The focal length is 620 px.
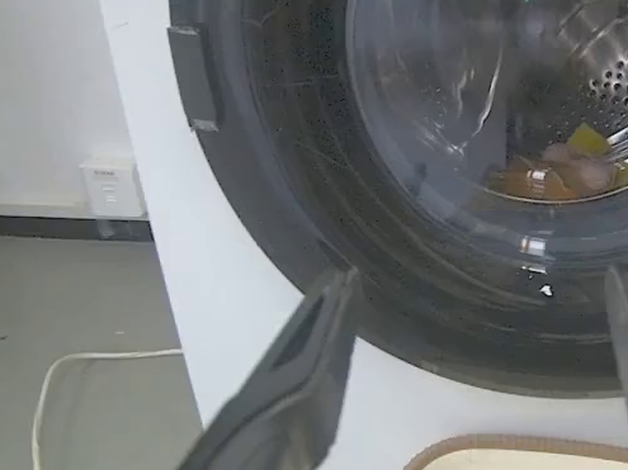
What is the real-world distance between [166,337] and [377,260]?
60.2 centimetres

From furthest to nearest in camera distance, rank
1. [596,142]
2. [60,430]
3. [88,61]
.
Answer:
[88,61], [60,430], [596,142]

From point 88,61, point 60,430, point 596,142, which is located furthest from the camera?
point 88,61

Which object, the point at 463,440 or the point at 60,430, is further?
the point at 60,430

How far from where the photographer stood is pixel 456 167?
45.5 cm

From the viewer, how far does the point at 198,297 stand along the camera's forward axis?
536 mm

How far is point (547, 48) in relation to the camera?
40.4 cm

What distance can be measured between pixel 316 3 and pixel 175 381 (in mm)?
624

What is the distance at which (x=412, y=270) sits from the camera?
0.446 metres

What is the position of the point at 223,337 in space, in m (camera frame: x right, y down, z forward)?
(-0.072, 0.086, 0.553)

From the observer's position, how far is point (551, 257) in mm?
451

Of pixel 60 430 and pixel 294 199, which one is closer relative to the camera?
pixel 294 199

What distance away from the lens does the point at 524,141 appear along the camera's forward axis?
1.443 ft

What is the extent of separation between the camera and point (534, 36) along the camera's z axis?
402 mm

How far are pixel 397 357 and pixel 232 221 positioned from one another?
0.564ft

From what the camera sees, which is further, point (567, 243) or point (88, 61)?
point (88, 61)

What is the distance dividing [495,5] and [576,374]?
0.274m

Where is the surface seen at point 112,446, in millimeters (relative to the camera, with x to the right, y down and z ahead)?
(-231, 251, 812)

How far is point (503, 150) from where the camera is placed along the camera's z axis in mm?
446

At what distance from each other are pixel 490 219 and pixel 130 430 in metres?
0.561

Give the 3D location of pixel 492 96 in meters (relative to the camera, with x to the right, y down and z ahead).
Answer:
(0.124, -0.099, 0.430)

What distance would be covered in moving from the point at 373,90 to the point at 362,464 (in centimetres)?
35.7

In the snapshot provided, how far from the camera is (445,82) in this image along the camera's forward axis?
0.431 m
